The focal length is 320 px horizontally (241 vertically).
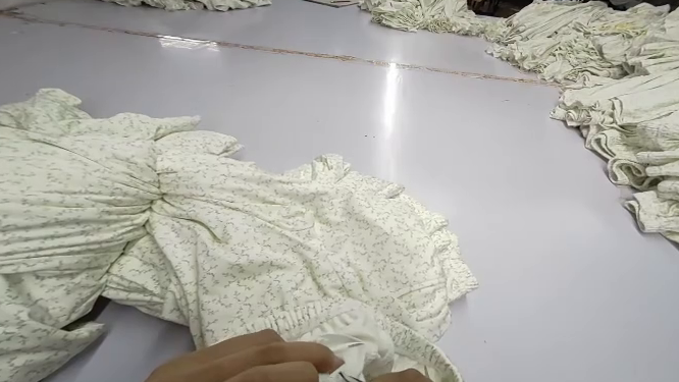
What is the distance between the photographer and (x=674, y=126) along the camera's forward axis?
48.9 centimetres

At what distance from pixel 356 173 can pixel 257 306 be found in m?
0.252

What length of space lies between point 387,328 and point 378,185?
236 mm

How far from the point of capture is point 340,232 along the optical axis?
35.1 cm

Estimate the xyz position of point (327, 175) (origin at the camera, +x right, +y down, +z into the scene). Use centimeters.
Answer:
(-1.3, -2.9, 43.7)

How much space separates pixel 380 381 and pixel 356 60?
1013mm

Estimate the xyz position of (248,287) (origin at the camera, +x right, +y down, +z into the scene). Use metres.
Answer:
(-0.074, 0.109, 0.298)

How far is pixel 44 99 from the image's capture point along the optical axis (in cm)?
54.5

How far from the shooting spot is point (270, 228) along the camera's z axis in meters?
0.325

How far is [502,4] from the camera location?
4028mm

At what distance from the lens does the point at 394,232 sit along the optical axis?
32.6cm

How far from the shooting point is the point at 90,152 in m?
0.312

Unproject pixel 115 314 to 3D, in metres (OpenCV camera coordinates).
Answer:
(-0.222, 0.164, 0.374)

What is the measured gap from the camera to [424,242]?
1.054 ft

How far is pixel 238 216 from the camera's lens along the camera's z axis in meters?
0.333

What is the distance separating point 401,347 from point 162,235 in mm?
260

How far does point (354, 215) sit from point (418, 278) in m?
0.106
